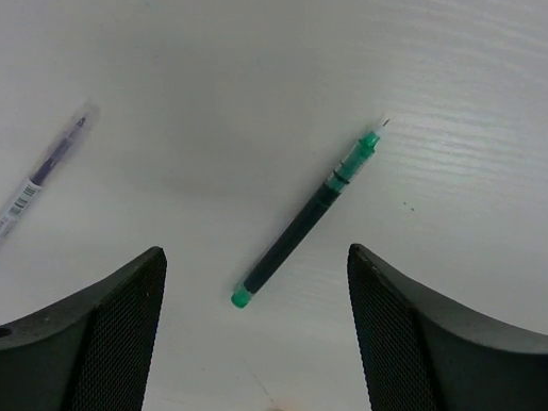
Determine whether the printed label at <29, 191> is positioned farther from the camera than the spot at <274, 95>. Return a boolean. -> true
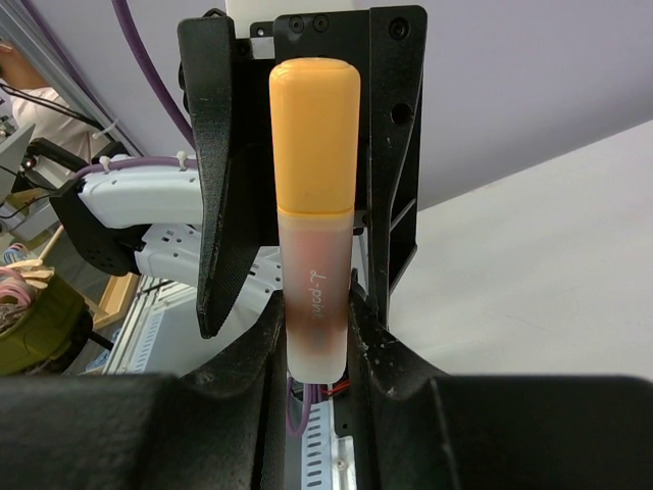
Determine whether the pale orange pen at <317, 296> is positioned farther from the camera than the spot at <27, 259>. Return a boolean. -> false
